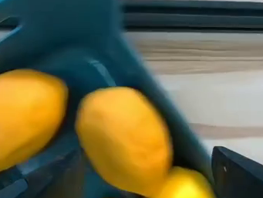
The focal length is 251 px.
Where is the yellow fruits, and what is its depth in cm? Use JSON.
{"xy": [123, 141], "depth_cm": 14.8}
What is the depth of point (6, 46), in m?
0.147
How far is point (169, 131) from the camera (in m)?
0.175
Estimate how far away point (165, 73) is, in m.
0.212
